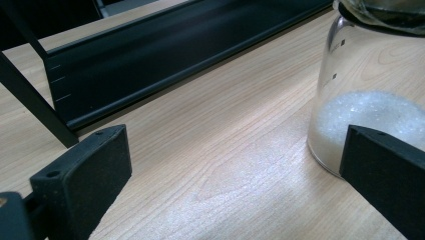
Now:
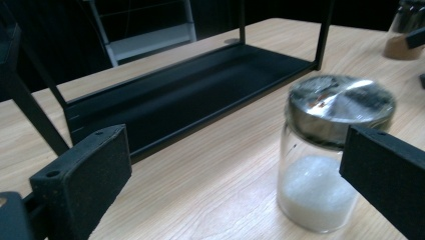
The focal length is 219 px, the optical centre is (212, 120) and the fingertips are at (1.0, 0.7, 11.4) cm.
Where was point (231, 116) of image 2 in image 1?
[241, 58]
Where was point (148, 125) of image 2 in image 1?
[141, 72]
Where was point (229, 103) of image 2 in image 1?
[238, 44]
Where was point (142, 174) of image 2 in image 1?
[134, 125]
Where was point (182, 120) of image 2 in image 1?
[182, 65]
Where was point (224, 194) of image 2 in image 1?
[237, 144]
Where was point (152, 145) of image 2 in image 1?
[146, 93]
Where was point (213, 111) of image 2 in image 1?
[214, 54]
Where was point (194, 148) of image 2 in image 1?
[198, 94]
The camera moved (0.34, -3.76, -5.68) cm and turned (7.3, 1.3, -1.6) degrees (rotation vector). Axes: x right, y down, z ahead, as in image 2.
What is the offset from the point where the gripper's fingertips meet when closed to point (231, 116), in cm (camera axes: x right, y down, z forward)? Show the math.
Match in image 1: (241, 58)
Lens distortion: small
With the camera's turn undone = (241, 58) rotated by (-7.3, -1.3, 1.6) degrees = (237, 88)
Parallax in y = 88 - 116 = -28 px
Pixels from centre = 88 - 120 = -32 px
Depth = (focal length * move down - pixels from centre * move ahead) / parallax = (219 * (-3.76) - (-32) * (-5.68)) / (-28) = (-823.44 - 181.76) / (-28) = -1005.2 / (-28) = 35.9 cm
Right of the camera = (x - centre x) * depth / focal length = (231 - 212) * 35.9 / 219 = 3.1 cm
Down from the camera = (y - centre y) * depth / focal length = (116 - 120) * 35.9 / 219 = -0.7 cm
Offset = (right, down, depth) - fingertips = (3.1, -0.7, 35.9) - (1.0, 0.7, 11.4) = (2.1, -1.4, 24.5) cm
Between the fingers? no
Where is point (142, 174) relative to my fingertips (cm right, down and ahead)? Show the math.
Match in image 1: (134, 125)
Lens distortion: small
With the camera's turn undone = (134, 125) rotated by (-7.3, -1.3, 1.6) degrees = (127, 151)
Parallax in y = 151 - 174 = -23 px
Pixels from centre = 151 - 120 = 31 px
Depth = (focal length * move down - pixels from centre * move ahead) / parallax = (219 * (-3.76) - 31 * (-5.68)) / (-23) = (-823.44 - (-176.08)) / (-23) = -647.36 / (-23) = 28.1 cm
Right of the camera = (x - centre x) * depth / focal length = (142 - 212) * 28.1 / 219 = -9.0 cm
Down from the camera = (y - centre y) * depth / focal length = (174 - 120) * 28.1 / 219 = 6.9 cm
Offset = (right, down, depth) - fingertips = (-9.0, 6.9, 28.1) - (1.0, 0.7, 11.4) = (-10.0, 6.2, 16.7) cm
Between the fingers? no
